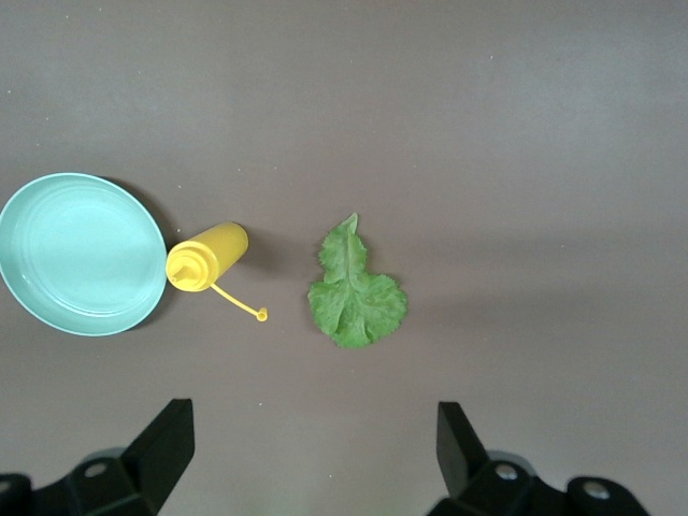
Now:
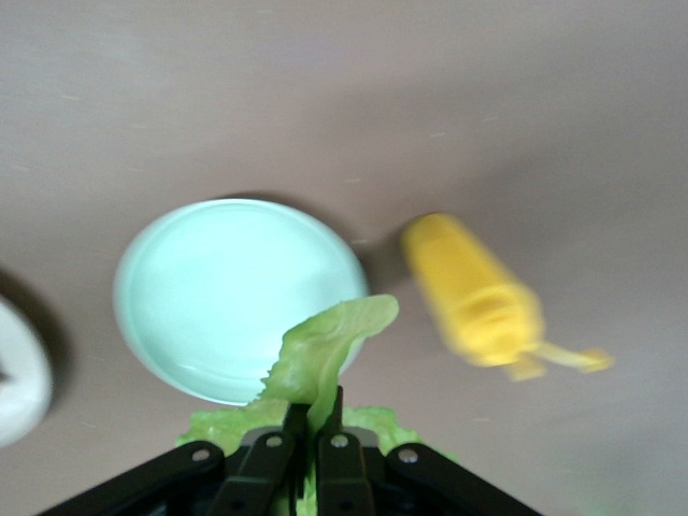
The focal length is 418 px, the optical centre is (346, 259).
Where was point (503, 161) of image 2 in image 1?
[282, 199]
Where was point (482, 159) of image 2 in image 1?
[267, 194]
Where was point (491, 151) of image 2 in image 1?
[274, 190]
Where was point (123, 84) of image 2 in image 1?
[45, 90]
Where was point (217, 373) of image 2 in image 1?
[54, 302]
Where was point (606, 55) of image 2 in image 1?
[353, 148]
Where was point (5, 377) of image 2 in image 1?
out of view
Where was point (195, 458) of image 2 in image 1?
on the gripper
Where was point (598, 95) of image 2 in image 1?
[347, 171]
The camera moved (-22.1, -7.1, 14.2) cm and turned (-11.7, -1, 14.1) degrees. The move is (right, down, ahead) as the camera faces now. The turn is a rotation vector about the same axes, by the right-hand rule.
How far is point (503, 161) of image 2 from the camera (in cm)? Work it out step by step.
Same point in image 1: (282, 199)
Lens distortion: small
With the camera's turn undone = (282, 199) rotated by (11.7, 1, -14.1) degrees = (262, 127)
Disparity in x = 262 - 503 = -241 px
Pixels from centre = 262 - 346 = -84 px
Depth = (focal length × move right - pixels from centre × move ahead) / disparity = (418 × (-22.1) - (-84) × 14.2) / (-241) = (-9237.8 - (-1192.8)) / (-241) = -8045 / (-241) = 33.4 cm
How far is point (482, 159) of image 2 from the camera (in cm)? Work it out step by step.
Same point in image 1: (267, 194)
Lens distortion: small
With the camera's turn undone = (267, 194) rotated by (11.7, 1, -14.1) degrees = (246, 126)
Disparity in x = 246 - 482 = -236 px
Pixels from centre = 246 - 346 = -100 px
Depth = (focal length × move right - pixels from centre × move ahead) / disparity = (418 × (-22.1) - (-100) × 14.2) / (-236) = (-9237.8 - (-1420)) / (-236) = -7817.8 / (-236) = 33.1 cm
